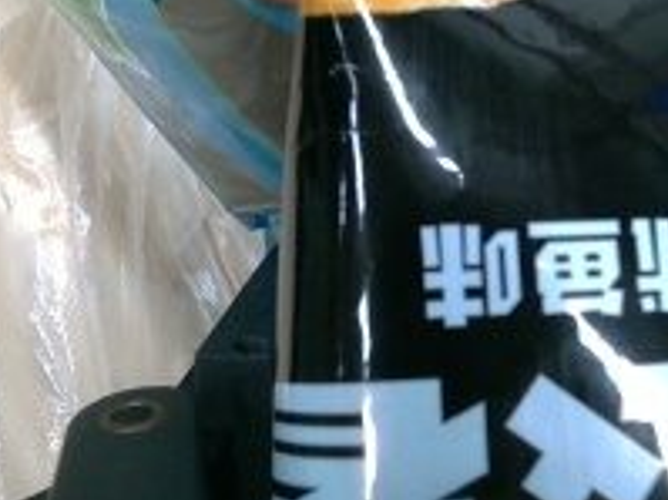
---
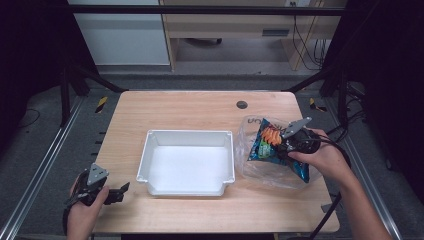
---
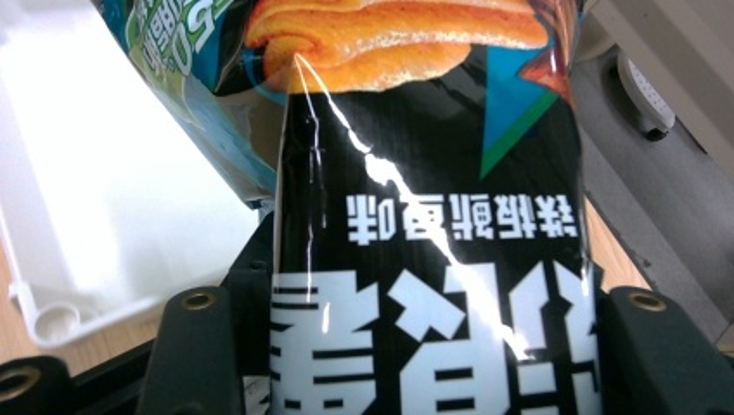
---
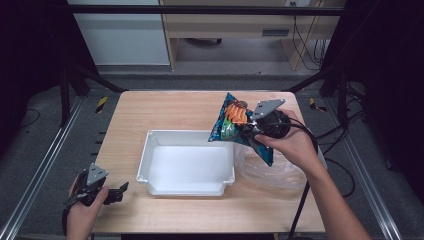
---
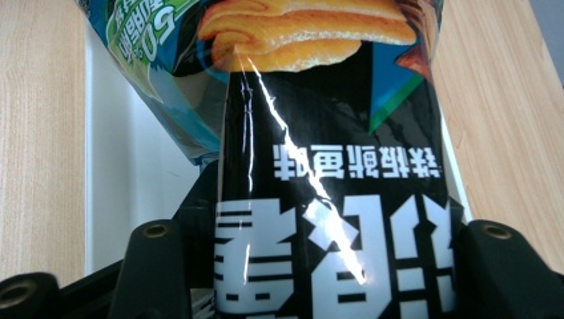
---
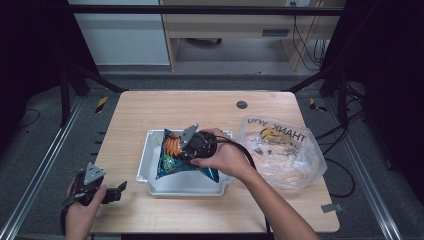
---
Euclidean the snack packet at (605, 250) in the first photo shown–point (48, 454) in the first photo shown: 166 mm
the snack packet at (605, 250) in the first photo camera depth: 59 mm
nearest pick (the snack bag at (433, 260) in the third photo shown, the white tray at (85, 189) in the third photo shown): The snack bag
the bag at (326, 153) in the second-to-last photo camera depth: 63 mm
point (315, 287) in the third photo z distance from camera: 61 mm
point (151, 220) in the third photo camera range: 274 mm
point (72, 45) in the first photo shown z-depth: 210 mm
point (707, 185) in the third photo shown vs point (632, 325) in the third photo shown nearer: Point (632, 325) in the third photo shown
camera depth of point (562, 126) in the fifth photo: 328 mm
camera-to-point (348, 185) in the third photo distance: 62 mm
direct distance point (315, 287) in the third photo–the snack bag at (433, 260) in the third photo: 20 mm
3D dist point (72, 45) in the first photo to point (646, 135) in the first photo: 183 mm
